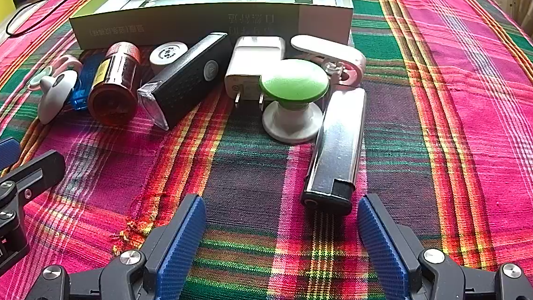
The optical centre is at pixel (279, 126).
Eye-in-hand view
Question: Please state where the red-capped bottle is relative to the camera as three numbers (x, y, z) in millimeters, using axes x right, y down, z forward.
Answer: [-90, -23, 139]

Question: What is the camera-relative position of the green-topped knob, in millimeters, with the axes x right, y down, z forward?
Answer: [6, -10, 137]

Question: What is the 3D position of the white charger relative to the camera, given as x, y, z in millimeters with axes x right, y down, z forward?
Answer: [-17, -34, 162]

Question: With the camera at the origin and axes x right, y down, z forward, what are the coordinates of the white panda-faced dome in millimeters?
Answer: [-153, -25, 152]

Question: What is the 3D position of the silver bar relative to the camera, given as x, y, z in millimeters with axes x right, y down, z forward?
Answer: [28, 11, 135]

